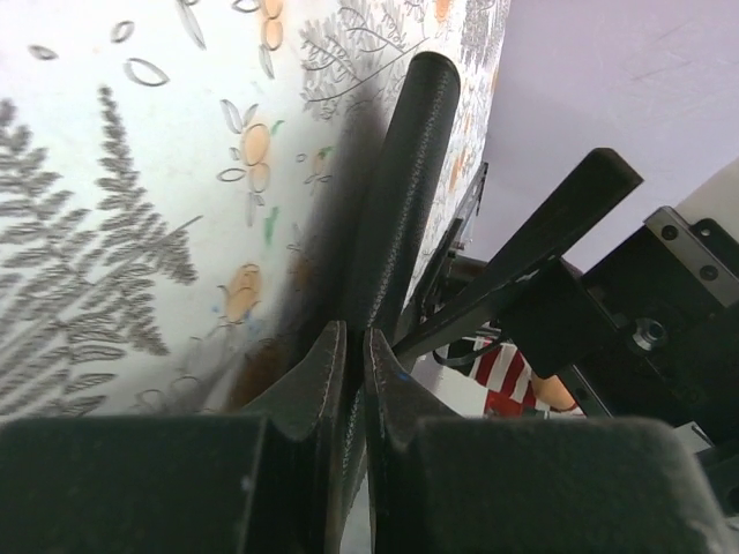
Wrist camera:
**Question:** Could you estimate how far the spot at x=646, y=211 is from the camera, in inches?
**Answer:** Around 27.0 in

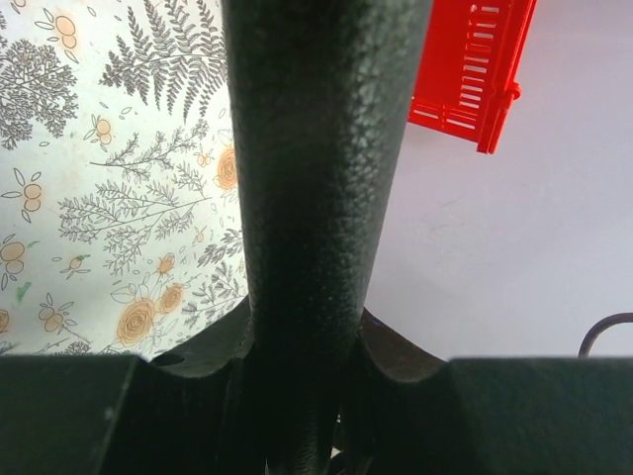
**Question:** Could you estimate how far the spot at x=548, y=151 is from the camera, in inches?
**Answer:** Around 25.0 in

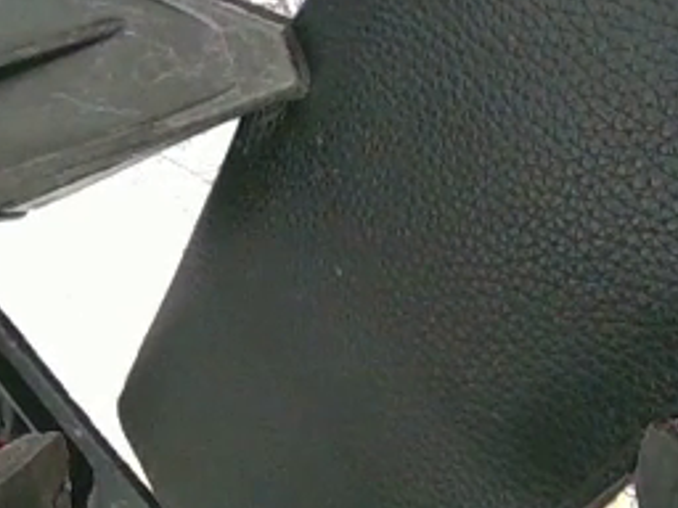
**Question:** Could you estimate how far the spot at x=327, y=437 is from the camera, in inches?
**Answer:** Around 8.0 in

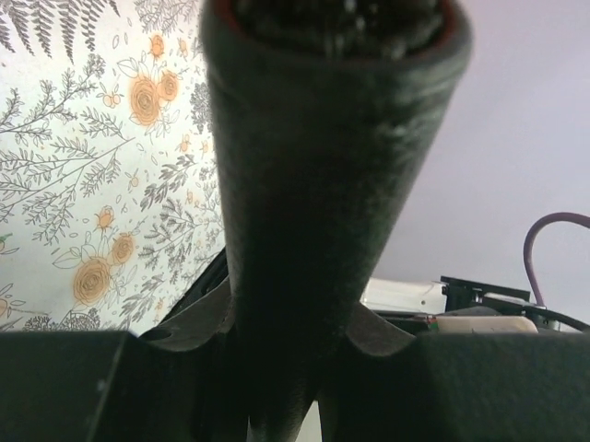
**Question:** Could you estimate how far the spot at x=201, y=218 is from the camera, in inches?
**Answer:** Around 18.5 in

